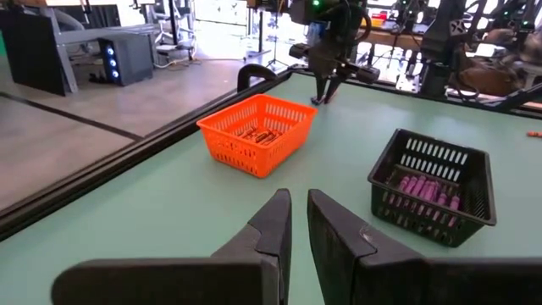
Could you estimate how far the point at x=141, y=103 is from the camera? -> Approximately 2433 mm.
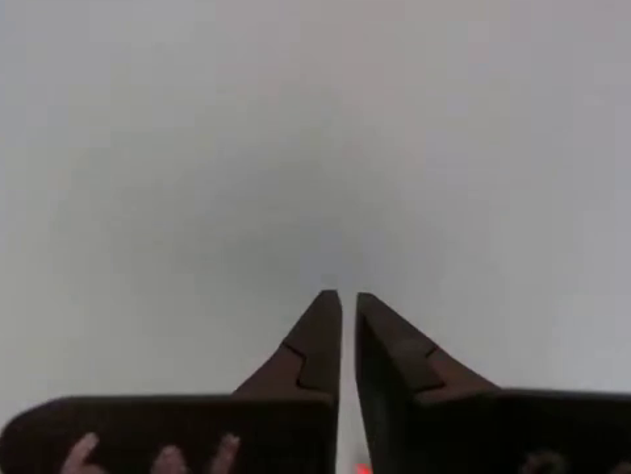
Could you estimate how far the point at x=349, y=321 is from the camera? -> Approximately 88 mm.
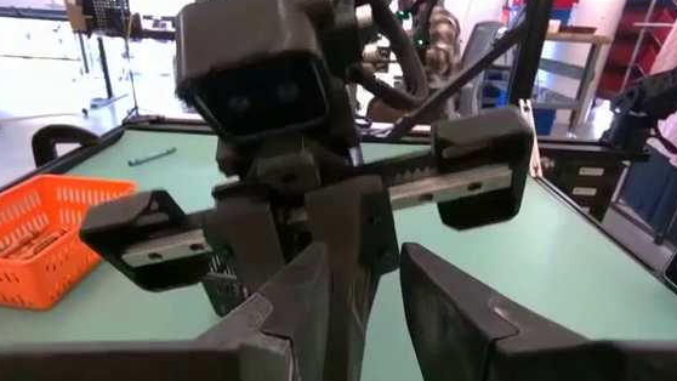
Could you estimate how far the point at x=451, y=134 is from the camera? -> Approximately 147 mm.
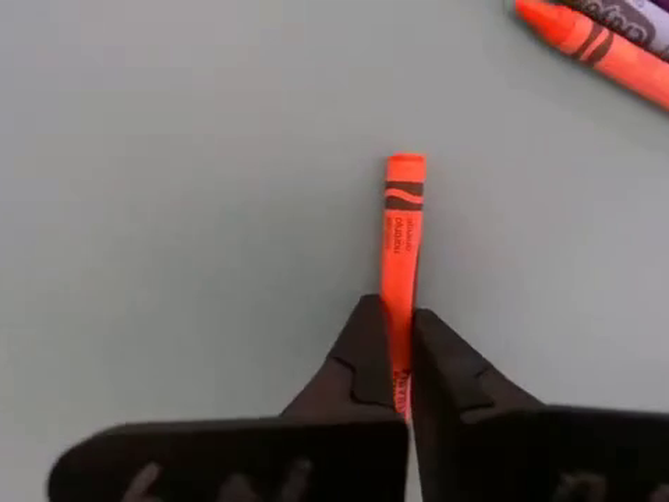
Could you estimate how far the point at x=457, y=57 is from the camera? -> Approximately 98 mm.
